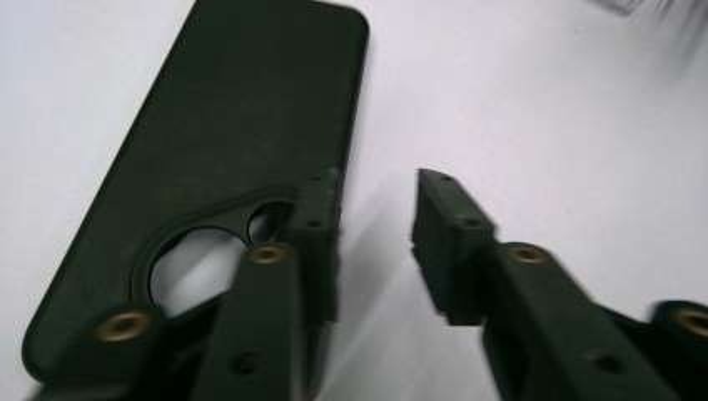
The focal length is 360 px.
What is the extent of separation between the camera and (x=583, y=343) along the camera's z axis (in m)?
0.051

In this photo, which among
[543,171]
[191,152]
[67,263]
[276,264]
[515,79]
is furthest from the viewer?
[515,79]

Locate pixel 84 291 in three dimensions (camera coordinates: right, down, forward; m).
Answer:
(-0.076, 0.026, 0.102)

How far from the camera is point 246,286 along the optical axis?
0.209 ft

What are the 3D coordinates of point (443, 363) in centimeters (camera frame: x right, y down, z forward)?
(2.9, 5.2, 11.6)

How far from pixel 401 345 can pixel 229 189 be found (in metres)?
0.076

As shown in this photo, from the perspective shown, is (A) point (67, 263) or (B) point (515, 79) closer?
(A) point (67, 263)

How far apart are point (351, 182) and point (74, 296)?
0.093 meters

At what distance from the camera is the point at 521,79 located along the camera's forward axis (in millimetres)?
174

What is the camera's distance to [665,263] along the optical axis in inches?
5.58

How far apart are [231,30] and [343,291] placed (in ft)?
0.380

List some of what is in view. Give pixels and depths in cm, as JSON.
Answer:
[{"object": "case", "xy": [207, 167], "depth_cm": 12.4}]

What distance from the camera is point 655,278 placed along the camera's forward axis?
138 millimetres

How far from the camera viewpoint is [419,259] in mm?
102

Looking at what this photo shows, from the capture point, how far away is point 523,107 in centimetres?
16.7

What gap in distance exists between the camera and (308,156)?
0.132m

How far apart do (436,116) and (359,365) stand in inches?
4.13

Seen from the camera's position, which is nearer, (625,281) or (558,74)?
(625,281)
